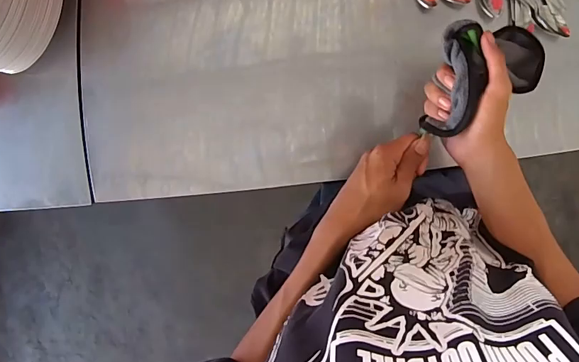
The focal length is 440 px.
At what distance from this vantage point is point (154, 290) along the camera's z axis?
1.72 m

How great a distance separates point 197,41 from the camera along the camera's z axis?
712mm

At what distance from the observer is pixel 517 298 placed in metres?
0.29

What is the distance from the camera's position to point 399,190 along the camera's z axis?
0.41m

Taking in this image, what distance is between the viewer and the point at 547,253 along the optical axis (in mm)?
363

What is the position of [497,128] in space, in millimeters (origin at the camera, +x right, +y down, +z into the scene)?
(199, -49, 382)

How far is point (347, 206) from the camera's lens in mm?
407

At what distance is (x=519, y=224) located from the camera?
37.5 centimetres

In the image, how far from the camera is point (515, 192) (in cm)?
37.8

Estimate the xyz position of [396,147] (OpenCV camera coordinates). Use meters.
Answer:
(0.106, -0.033, 0.423)

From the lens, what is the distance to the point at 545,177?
1319 millimetres
